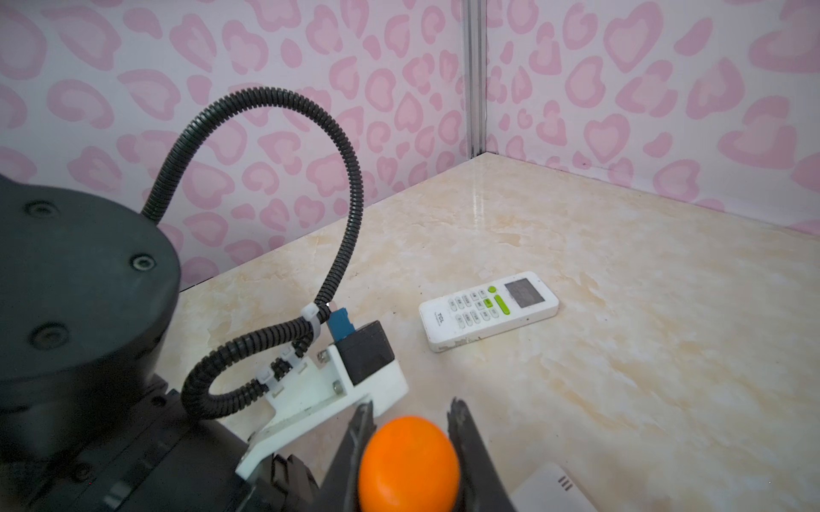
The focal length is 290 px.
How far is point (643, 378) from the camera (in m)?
0.236
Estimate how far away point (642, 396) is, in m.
0.225
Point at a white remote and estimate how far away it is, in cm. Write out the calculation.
Location: (485, 310)
Opposite edges: (425, 329), (550, 290)
Size in pixels = √((550 - 425)² + (329 - 290)²) = 131 px
Actual size ≈ 14.0 cm
Depth = focal length · actual size / size in pixels = 290 · 14.0 / 131 = 31.0 cm
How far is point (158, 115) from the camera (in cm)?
41.8
